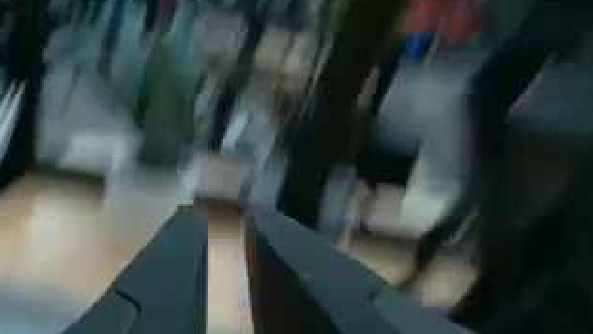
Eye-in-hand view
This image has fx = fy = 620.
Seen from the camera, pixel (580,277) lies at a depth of 11.7 inches.
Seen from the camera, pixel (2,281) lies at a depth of 19.0 inches.
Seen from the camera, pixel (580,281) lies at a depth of 11.7 inches.
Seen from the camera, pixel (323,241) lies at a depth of 3.6 inches.
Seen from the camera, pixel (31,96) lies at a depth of 29.7 inches.
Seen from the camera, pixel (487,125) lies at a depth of 12.4 inches.
